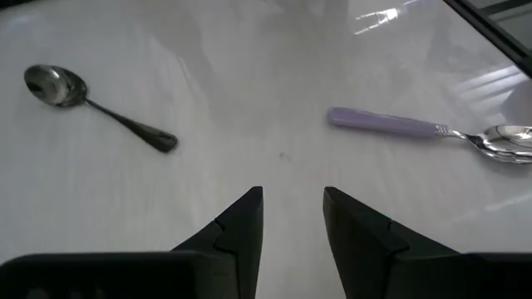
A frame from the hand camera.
Suppose the dark spoon at <56, 86> was accidentally set down in the lilac-handled silver spoon at <416, 129>'s spot. To return it, should it go left or right in this view?
a) right
b) left
b

Would a block dropped immediately to the image-right of the dark spoon at <56, 86> crowd the space between the dark spoon at <56, 86> and the lilac-handled silver spoon at <416, 129>?
a) yes
b) no
a

